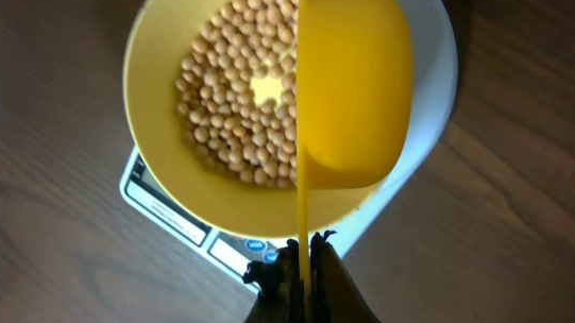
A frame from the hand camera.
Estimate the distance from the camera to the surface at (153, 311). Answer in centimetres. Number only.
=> 29
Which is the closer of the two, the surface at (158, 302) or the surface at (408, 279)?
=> surface at (408, 279)
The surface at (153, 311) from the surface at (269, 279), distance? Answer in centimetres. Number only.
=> 26
